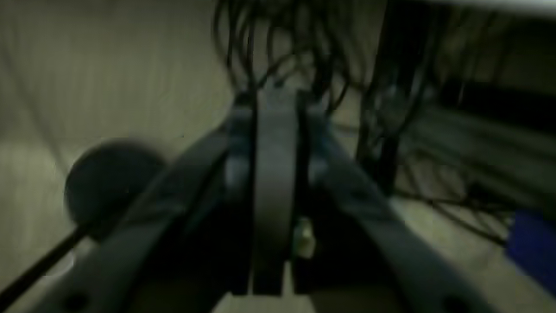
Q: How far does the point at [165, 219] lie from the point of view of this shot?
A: Roughly 3.1 in
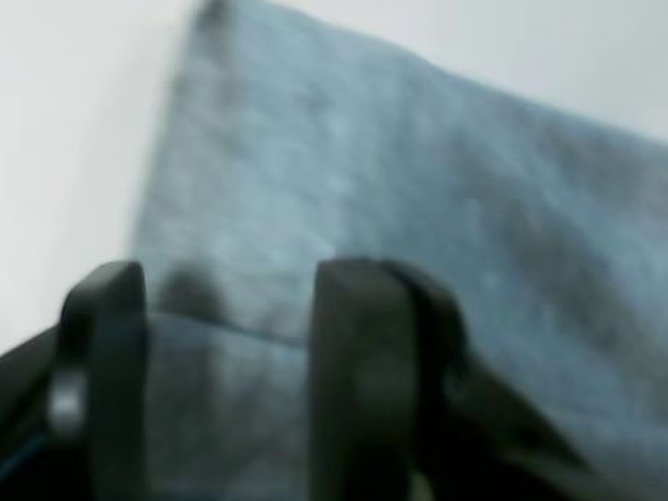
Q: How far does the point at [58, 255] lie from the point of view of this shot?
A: Roughly 6.3 in
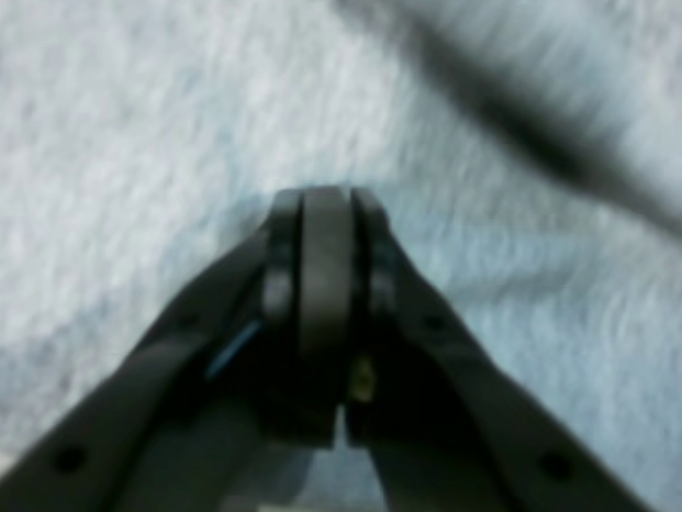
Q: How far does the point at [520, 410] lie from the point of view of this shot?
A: Roughly 2.8 in
